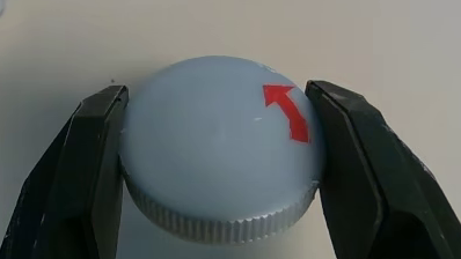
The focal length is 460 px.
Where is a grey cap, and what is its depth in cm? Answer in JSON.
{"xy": [222, 148], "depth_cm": 10.3}
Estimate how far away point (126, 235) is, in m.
0.148
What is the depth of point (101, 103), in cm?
10.8
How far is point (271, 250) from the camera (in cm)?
14.3
